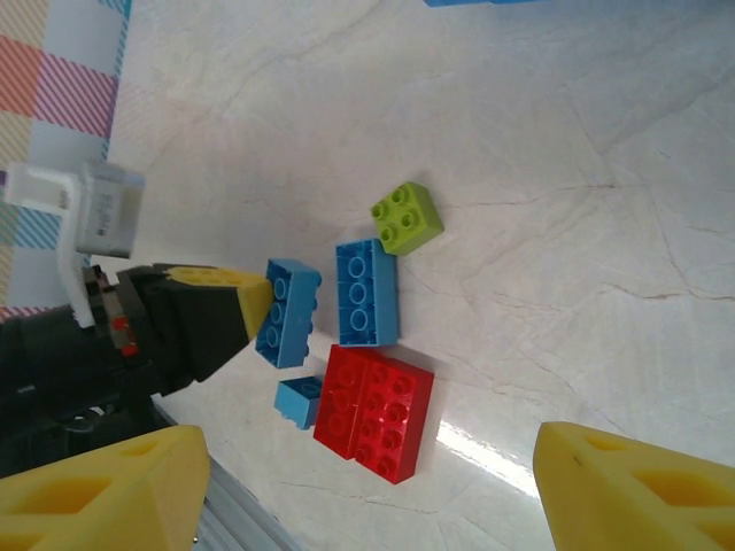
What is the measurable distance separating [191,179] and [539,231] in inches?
14.03

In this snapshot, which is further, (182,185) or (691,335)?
(182,185)

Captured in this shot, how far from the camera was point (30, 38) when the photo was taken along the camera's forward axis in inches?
22.38

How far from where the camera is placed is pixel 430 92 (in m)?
0.274

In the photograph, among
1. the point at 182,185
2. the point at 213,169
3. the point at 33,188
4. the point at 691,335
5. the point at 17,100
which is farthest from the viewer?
the point at 17,100

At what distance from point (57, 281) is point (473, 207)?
0.658m

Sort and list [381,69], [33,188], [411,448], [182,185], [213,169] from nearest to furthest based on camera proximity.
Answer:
[33,188] → [411,448] → [381,69] → [213,169] → [182,185]

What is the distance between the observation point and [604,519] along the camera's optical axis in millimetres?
68

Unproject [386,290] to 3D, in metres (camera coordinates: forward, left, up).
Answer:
(0.270, -0.015, -0.008)

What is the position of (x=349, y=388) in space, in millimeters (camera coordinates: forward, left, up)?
(276, 8, -68)

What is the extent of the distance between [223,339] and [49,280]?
55.1 centimetres

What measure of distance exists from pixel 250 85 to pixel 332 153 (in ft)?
0.434

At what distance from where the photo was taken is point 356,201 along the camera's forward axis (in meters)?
0.308

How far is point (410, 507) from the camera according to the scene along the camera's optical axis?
0.873 feet

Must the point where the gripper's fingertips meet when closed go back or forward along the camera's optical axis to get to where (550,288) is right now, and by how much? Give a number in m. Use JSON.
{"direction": "forward", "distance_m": 0.128}

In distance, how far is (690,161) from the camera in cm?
18.7

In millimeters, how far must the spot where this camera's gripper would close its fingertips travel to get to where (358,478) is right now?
222

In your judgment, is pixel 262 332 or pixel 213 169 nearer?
pixel 262 332

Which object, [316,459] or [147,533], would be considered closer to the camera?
[147,533]

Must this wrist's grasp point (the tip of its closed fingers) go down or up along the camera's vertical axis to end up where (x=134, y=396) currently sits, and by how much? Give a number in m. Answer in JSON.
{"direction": "down", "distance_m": 0.022}

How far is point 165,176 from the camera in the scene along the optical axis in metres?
0.492

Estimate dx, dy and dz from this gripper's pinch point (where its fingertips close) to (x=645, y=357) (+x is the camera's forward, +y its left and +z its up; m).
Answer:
(0.101, -0.121, 0.000)

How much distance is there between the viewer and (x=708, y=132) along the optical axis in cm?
18.3

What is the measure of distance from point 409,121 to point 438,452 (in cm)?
20.0

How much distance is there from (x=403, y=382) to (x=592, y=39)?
19.6 centimetres

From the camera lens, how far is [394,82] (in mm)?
292

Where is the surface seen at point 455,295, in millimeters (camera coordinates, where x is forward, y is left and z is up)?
(255, -53, -10)
